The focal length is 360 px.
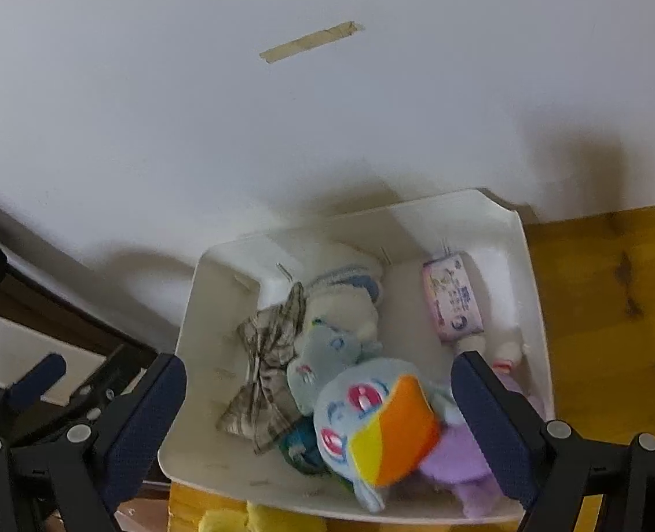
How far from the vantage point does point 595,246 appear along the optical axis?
0.261 m

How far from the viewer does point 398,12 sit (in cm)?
15.5

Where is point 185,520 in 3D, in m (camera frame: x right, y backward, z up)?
(-0.152, -0.295, -0.285)

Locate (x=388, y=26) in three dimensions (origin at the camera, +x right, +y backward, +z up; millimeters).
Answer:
(36, -164, 132)

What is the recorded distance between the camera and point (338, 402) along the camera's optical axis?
8.36 inches

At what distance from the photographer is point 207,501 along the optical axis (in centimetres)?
29.9

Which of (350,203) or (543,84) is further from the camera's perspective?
(350,203)

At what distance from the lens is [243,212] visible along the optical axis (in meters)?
0.323

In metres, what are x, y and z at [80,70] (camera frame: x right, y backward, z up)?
(-0.186, -0.189, 0.144)

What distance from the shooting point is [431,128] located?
0.222 metres

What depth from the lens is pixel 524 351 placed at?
0.821 ft

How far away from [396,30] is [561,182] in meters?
0.183

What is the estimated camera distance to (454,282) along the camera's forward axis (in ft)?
0.983

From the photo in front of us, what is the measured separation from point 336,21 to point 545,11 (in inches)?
4.86

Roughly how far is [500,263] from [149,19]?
13.08 inches

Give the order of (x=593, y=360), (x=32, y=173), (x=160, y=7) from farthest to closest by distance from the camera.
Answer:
(x=32, y=173) > (x=593, y=360) > (x=160, y=7)

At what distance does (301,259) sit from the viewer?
348 mm

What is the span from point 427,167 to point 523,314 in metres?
0.143

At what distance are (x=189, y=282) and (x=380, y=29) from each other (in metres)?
0.398

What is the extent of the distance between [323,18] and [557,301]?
281mm

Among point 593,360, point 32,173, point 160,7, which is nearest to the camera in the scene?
point 160,7

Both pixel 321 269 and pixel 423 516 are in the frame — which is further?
pixel 321 269

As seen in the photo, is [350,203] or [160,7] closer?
[160,7]
